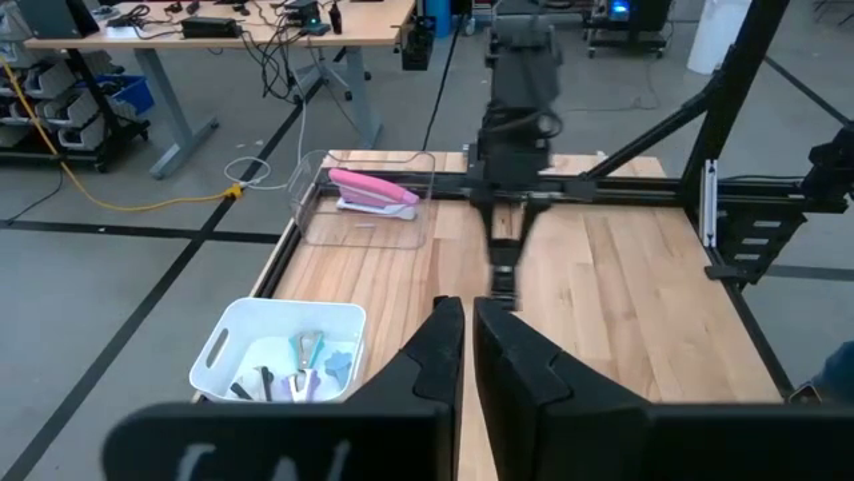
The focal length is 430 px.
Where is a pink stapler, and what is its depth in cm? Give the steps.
Position in the image: (371, 195)
Opposite edges: (339, 188), (416, 202)
Span in pixels = √((416 - 339)² + (202 - 188)²) = 78 px
True span ≈ 15.3 cm
Depth = focal length × true span / span in pixels = 430 × 15.3 / 78 = 84.3 cm
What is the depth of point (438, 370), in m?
0.068
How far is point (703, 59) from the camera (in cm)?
328.5
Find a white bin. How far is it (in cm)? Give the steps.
Position in the image: (259, 322)
Opposite edges: (277, 388), (278, 300)
Span in pixels = √((278 - 277)² + (388 - 300)²) = 88 px
True span ≈ 11.8 cm
Depth = focal length × true span / span in pixels = 430 × 11.8 / 88 = 57.7 cm
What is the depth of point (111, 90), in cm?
317.0
